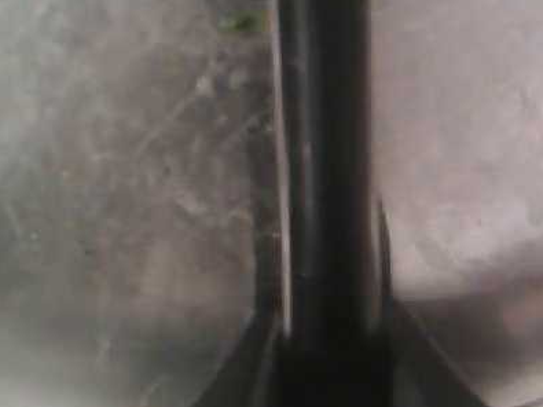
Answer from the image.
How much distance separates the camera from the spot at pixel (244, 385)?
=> approximately 3.7 in
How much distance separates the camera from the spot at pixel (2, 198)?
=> approximately 4.6 in
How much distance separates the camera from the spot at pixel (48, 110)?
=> approximately 4.4 in
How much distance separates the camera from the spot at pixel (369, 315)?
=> approximately 4.2 in
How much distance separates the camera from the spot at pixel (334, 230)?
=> approximately 4.1 in
